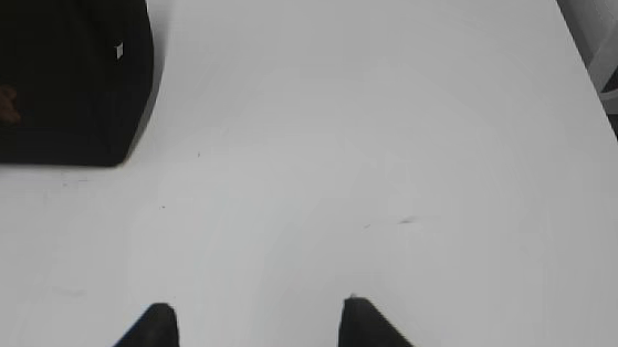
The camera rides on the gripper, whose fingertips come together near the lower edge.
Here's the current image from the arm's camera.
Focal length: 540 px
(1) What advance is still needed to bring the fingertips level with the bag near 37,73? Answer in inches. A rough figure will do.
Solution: Approx. 11 inches
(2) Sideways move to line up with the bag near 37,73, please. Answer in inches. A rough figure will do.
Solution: Left by 6 inches
